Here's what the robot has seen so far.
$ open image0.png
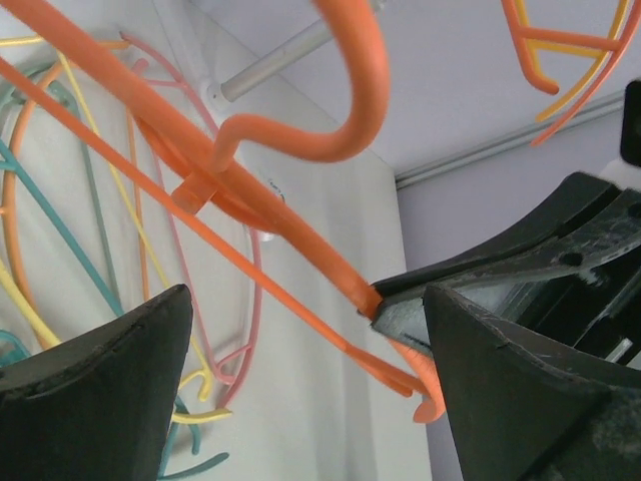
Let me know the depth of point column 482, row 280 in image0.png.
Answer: 16.5 cm
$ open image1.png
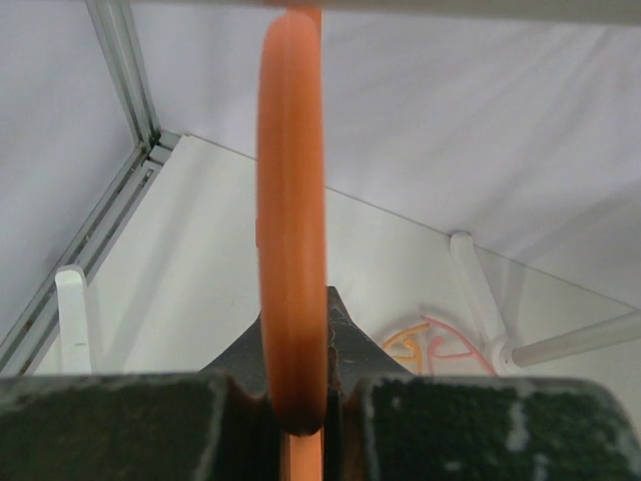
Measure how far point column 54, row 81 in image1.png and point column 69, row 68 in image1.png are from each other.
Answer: 2.4 cm
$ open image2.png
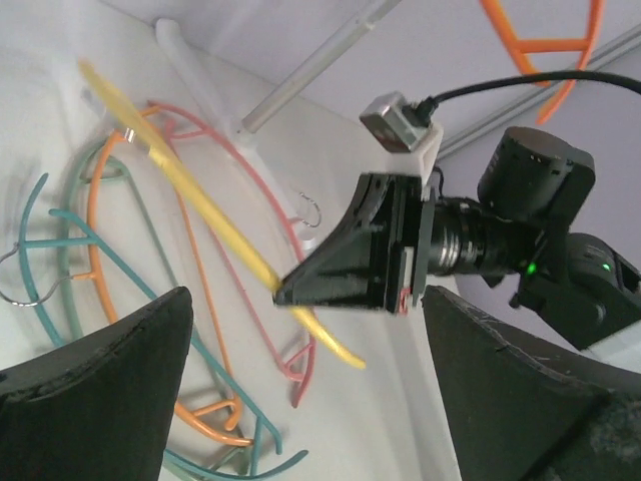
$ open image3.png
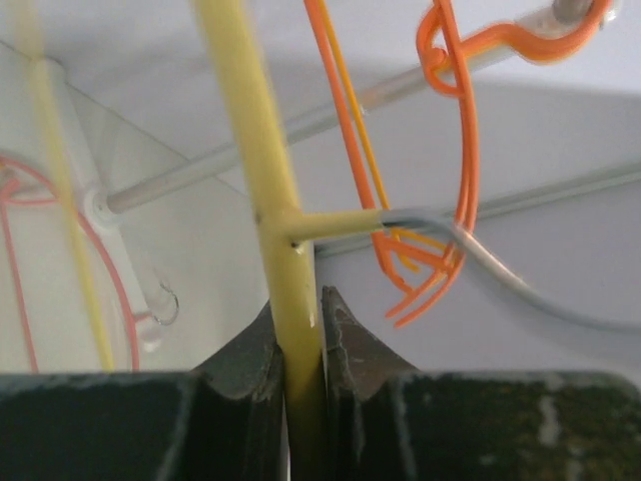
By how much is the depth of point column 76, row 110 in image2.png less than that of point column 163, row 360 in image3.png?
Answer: 11.4 cm
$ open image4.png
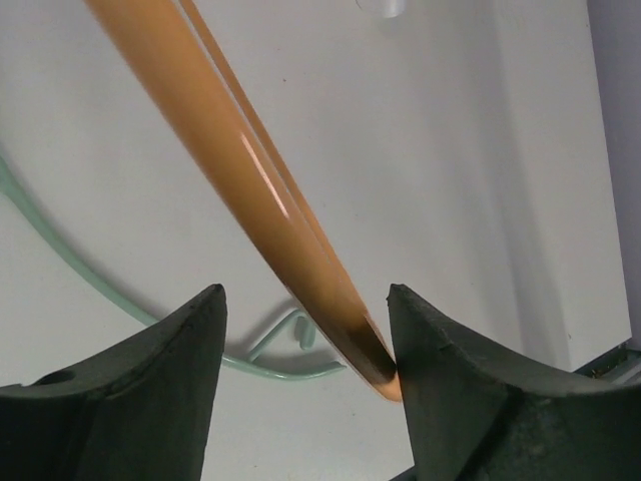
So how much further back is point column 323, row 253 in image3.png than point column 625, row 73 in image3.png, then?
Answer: 48.8 cm
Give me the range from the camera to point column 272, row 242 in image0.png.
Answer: 59.3 cm
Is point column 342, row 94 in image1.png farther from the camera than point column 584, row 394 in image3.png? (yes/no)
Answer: Yes
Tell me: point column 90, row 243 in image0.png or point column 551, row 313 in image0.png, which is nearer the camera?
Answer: Point column 551, row 313 in image0.png
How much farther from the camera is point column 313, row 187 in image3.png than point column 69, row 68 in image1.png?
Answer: 35.7 cm
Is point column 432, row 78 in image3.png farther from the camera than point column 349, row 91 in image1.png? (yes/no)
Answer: No
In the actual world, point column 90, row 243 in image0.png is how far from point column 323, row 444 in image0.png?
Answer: 38.8 cm
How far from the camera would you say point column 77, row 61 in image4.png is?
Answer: 23.8 cm
